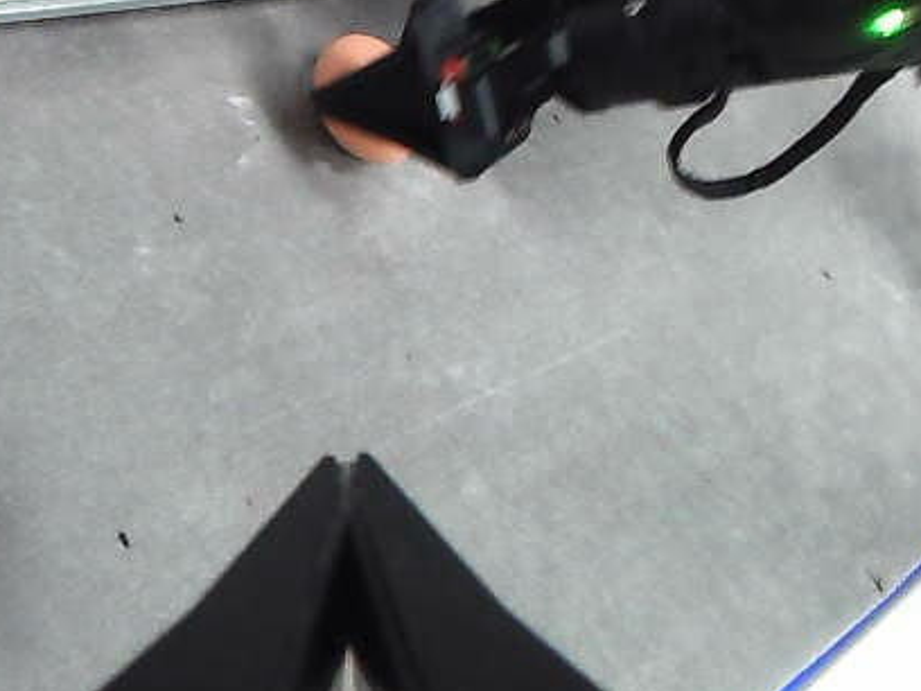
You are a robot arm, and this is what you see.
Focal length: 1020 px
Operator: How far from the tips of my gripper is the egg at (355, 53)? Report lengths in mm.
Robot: 326 mm.
